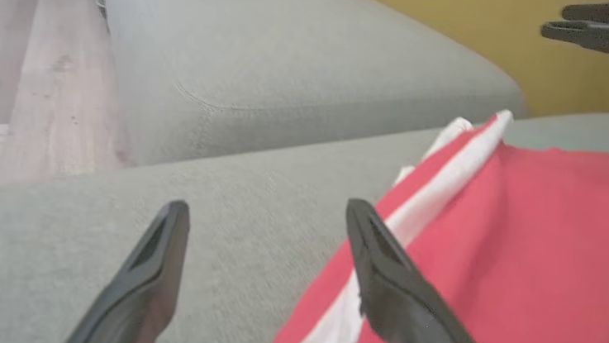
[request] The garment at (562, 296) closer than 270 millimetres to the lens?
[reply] yep
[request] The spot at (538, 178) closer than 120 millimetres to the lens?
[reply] nope
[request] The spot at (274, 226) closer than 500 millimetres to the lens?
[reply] yep
